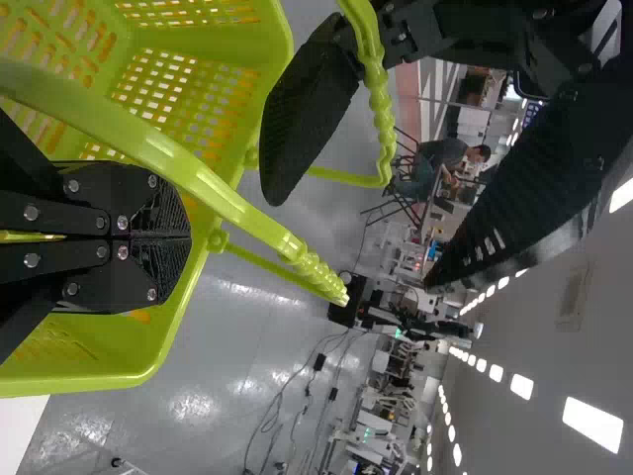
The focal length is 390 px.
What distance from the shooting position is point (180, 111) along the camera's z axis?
39.0cm

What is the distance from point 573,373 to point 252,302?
3.825 meters

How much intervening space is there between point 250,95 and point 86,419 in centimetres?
166.6

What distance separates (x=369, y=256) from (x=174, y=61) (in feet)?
17.472

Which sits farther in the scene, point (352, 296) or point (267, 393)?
point (352, 296)

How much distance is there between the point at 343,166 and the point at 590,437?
10.754 feet

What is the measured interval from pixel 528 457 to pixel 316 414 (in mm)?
2690

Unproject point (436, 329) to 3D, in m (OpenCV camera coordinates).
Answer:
(1.218, 0.990, 4.098)

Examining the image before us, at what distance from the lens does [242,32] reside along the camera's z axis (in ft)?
1.238

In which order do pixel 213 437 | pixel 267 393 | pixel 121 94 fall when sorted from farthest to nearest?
pixel 267 393
pixel 213 437
pixel 121 94

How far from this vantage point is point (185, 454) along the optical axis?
2.304 metres

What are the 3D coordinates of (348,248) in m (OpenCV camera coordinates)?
(0.316, 0.156, 4.470)

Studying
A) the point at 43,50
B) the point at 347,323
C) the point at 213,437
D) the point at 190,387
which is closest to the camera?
the point at 43,50

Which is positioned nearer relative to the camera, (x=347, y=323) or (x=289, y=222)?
(x=289, y=222)

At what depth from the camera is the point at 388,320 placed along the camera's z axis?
4.281 meters

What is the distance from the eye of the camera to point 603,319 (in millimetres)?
3952

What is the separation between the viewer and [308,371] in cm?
427.1

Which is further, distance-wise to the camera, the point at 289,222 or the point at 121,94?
the point at 289,222

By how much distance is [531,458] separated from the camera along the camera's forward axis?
15.381 ft

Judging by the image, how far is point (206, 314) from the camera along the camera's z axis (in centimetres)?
210.9

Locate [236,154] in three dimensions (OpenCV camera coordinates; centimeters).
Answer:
(-7.9, -7.5, 36.5)

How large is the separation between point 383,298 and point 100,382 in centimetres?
549.4

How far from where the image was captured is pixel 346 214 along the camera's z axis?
13.325ft
